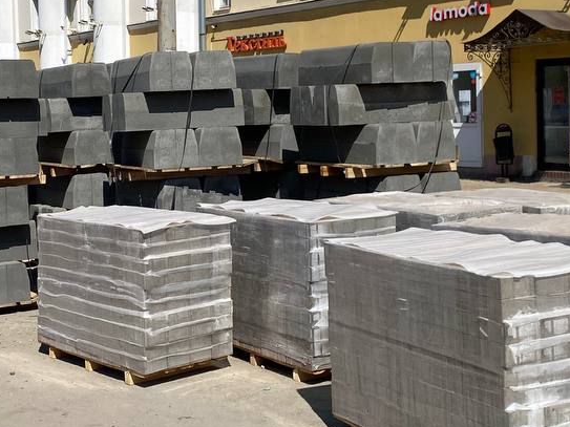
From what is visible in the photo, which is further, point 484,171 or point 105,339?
point 484,171

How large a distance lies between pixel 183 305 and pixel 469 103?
567 inches

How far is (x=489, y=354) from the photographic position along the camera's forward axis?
16.6ft

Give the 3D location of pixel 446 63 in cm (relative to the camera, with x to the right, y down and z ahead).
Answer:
(193, -182, 1165)

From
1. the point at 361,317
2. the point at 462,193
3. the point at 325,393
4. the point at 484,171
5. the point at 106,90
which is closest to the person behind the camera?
the point at 361,317

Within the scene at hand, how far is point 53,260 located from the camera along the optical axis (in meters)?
8.12

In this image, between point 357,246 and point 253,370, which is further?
point 253,370

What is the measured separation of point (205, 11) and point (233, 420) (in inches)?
845

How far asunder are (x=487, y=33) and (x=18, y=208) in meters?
11.4

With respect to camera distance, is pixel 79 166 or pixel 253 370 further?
pixel 79 166

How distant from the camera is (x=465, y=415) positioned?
5.28m

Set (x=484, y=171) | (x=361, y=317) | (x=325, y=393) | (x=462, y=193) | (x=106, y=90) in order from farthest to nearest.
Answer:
(x=484, y=171), (x=106, y=90), (x=462, y=193), (x=325, y=393), (x=361, y=317)

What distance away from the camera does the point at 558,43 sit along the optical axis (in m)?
18.9

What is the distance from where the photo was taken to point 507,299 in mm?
4973

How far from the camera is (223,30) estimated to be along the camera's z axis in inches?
1044

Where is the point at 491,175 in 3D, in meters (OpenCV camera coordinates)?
(4.23, -0.81, 20.33)

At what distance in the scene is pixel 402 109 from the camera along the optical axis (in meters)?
11.5

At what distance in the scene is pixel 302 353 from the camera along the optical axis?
746cm

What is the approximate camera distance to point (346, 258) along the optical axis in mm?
6046

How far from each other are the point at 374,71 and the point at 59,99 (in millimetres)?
3918

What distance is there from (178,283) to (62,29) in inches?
1088

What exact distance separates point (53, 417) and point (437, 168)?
6.33m

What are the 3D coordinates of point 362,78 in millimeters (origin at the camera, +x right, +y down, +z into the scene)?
(896, -1582, 11178)
